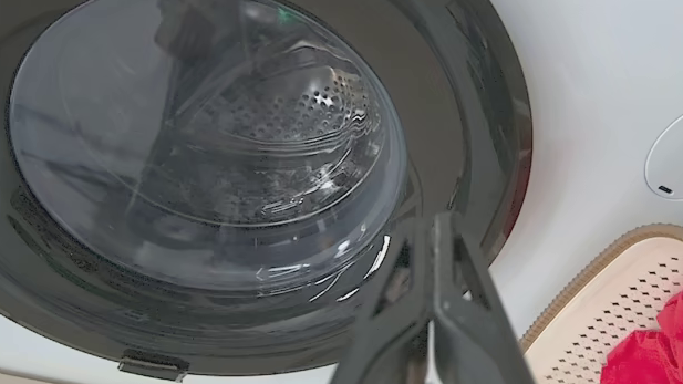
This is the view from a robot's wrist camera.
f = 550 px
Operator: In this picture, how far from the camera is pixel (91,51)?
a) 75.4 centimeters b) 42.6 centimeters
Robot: b) 42.6 centimeters
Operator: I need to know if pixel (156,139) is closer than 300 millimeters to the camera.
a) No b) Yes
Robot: a) No
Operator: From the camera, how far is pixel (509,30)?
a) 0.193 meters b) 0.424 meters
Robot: b) 0.424 meters
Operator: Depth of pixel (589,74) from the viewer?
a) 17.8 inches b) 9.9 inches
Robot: a) 17.8 inches
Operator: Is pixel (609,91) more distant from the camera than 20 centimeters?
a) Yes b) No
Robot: a) Yes
